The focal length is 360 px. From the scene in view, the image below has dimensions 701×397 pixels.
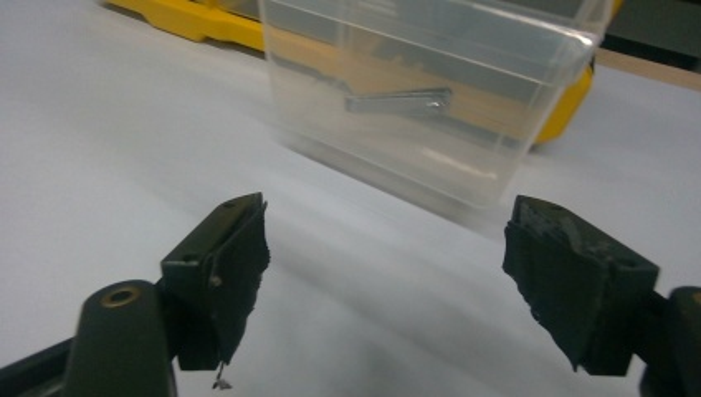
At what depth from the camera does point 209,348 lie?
0.225 feet

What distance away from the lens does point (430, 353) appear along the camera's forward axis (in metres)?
0.134

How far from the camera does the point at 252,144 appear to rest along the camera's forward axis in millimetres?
207

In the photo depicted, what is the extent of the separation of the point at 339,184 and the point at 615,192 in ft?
0.509

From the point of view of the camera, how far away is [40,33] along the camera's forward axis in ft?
0.909

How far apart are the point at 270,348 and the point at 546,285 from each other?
3.77 inches

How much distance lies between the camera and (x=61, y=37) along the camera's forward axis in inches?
10.85

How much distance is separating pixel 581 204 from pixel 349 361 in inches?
5.90

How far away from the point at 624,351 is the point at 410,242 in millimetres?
101

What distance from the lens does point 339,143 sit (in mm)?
170

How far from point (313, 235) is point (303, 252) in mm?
10

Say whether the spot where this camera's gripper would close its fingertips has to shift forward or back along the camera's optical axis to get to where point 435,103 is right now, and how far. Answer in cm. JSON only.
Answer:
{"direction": "forward", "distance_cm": 2.0}

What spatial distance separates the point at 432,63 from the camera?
122mm

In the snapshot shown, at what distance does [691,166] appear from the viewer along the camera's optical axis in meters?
0.221

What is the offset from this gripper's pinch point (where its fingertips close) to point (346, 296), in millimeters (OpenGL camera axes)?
(-10, -34, -35)

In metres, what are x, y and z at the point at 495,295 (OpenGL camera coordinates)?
(0.062, -0.041, -0.152)

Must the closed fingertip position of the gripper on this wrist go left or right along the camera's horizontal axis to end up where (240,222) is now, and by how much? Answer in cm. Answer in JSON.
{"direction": "left", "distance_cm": 3.4}

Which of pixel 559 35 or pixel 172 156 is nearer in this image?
pixel 559 35

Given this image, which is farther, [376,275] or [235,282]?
[376,275]

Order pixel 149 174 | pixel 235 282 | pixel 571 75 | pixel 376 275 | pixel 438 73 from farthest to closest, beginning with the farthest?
1. pixel 149 174
2. pixel 376 275
3. pixel 438 73
4. pixel 571 75
5. pixel 235 282

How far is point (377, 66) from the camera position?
0.134 metres

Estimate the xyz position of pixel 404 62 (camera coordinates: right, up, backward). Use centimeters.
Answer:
(1.9, 4.8, -12.7)

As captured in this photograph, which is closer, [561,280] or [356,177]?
[561,280]

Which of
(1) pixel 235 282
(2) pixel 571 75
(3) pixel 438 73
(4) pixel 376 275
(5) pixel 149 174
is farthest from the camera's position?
(5) pixel 149 174

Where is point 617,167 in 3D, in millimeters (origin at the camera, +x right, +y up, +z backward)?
(162, 18, -216)

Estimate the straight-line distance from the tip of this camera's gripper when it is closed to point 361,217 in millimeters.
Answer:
64

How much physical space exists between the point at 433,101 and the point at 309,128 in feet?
0.216
